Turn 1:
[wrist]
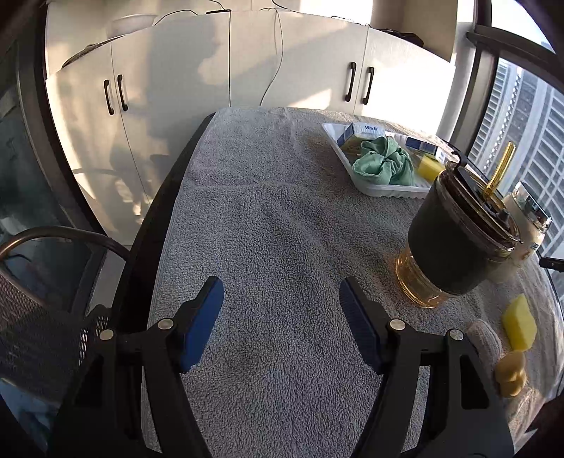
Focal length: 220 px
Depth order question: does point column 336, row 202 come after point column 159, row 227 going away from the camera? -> Yes.
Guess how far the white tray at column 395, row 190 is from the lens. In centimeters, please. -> Roughly 25.0 cm.
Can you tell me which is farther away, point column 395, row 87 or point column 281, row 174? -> Point column 395, row 87.
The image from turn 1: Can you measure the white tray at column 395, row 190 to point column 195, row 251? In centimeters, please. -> Roughly 24.4 cm.
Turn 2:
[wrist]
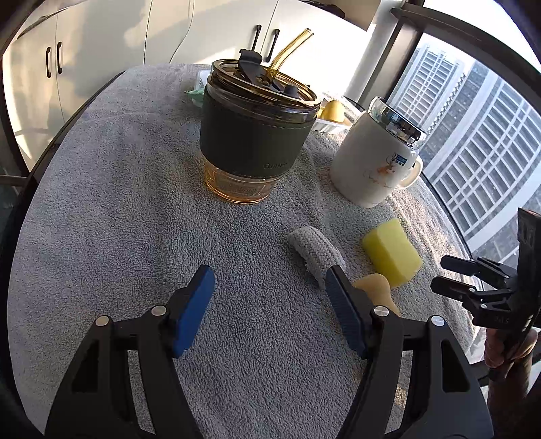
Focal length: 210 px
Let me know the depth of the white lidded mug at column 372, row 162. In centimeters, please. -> Roughly 19.9 cm.
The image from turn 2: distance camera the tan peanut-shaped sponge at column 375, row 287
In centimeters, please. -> Roughly 13.6 cm.
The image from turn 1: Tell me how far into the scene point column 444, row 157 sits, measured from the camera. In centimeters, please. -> Roughly 31.9 cm.
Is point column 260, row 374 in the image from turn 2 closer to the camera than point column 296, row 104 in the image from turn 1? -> Yes.
